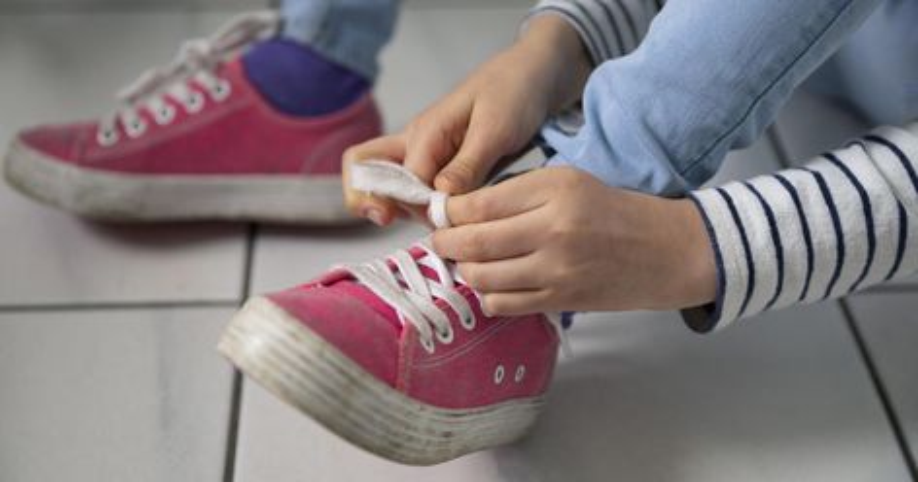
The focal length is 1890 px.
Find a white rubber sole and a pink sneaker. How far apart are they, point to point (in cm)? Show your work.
White rubber sole: at (362, 395), depth ≈ 97.6 cm
Pink sneaker: at (399, 356), depth ≈ 99.6 cm
Offset in the image plane ≈ 2.6 cm
Depth offset = 99.6 − 97.6 = 2.0 cm
Straight-line distance = √(offset in the image plane² + depth offset²) = √(2.6² + 2.0²) = 3.3 cm
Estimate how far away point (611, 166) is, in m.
1.008
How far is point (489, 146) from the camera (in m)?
1.063
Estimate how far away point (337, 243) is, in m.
1.256
